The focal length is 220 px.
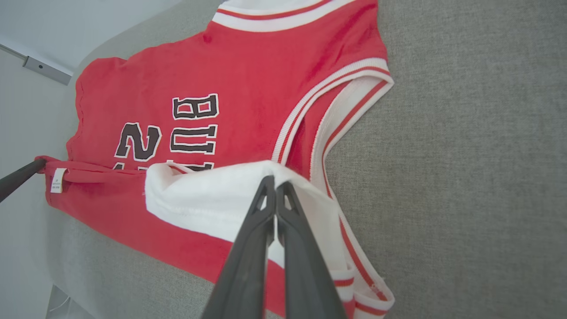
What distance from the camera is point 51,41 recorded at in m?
0.677

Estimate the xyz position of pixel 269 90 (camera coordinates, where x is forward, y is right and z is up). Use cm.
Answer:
(17.2, -1.0, 5.4)

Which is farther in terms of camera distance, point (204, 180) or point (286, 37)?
point (286, 37)

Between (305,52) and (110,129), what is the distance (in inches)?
10.22

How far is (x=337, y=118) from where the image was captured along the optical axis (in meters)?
0.137

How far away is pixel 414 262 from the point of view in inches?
4.40

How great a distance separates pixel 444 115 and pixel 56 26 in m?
0.984

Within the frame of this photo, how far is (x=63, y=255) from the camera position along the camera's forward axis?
28.9cm

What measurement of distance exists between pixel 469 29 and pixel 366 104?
0.251 ft

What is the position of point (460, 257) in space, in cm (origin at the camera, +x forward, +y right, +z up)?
(10.4, 8.8, -4.9)

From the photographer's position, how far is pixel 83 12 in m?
0.552

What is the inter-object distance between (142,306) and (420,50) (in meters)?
0.307

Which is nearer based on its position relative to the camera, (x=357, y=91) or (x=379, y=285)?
(x=379, y=285)

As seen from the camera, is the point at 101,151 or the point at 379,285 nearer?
the point at 379,285

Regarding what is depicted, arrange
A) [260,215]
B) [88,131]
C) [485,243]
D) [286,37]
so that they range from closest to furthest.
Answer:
[260,215], [485,243], [286,37], [88,131]

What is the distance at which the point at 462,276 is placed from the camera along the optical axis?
0.102 metres

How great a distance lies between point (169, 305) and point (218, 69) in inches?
8.49

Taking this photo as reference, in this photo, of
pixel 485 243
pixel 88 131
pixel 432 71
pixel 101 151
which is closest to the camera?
pixel 485 243

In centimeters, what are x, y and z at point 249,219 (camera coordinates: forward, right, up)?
(7.5, -1.1, -2.1)

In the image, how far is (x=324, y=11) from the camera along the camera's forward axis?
16.4 cm

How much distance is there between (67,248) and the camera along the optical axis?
0.284 meters

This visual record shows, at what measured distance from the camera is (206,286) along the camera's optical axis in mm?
166

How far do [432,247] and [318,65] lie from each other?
13.2 centimetres
